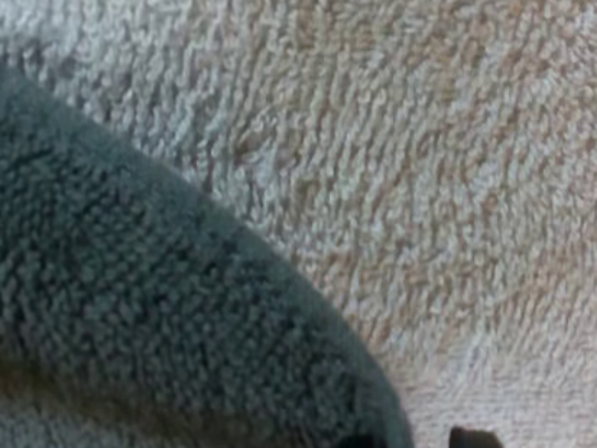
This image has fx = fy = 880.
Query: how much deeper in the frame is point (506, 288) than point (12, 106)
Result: 27 millimeters.
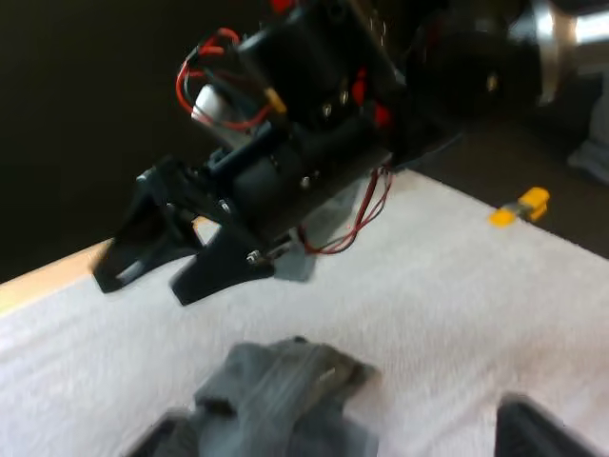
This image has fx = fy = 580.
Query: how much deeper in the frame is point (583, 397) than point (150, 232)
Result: 196 millimeters.
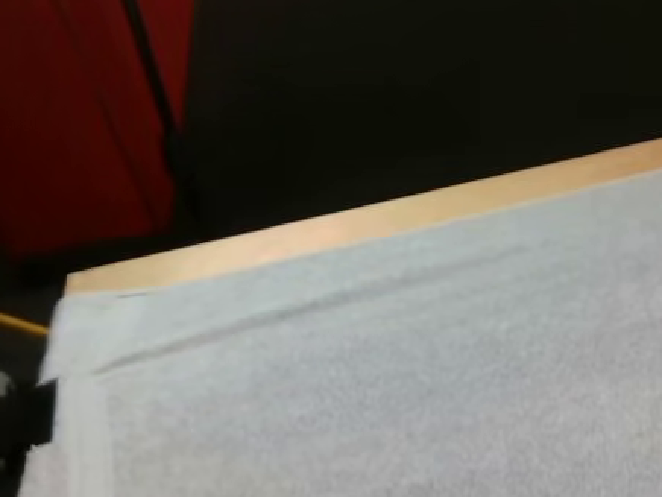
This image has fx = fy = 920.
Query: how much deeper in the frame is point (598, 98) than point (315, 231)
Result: 548 millimeters.
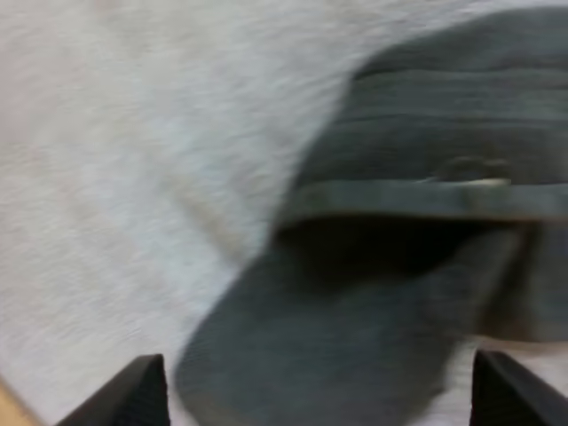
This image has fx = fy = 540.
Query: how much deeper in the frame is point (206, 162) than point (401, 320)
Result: 69 millimeters.
